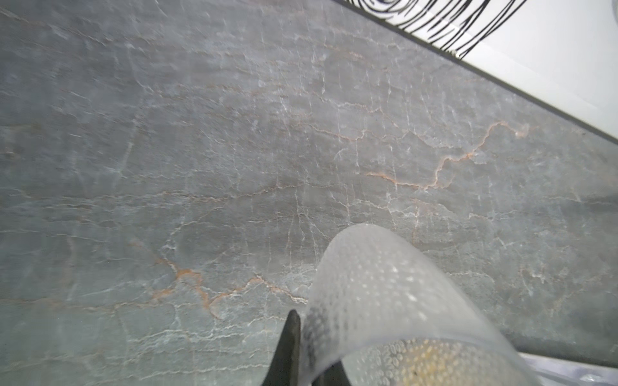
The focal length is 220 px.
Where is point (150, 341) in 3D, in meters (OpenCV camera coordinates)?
(-0.099, 0.086, 0.136)

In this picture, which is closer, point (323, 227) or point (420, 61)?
point (323, 227)

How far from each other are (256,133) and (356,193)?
10.1 cm

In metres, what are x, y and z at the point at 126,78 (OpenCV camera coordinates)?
(-0.138, -0.084, 0.165)

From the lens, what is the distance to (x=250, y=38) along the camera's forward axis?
0.202 metres

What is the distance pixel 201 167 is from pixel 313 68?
0.141m

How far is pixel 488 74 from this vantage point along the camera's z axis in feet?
1.050

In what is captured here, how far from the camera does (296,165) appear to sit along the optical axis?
18.8 cm

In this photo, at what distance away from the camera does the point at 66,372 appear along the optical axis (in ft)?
0.405

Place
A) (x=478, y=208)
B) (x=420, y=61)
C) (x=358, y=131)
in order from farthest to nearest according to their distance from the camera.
(x=420, y=61), (x=478, y=208), (x=358, y=131)

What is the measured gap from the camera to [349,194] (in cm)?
19.6

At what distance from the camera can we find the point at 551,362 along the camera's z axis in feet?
0.690

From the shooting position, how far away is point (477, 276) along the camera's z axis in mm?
216

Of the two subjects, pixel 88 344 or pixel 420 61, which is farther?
pixel 420 61

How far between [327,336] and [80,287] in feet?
0.521

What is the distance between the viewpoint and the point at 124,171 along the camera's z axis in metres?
0.152

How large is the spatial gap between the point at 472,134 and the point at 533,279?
163 millimetres
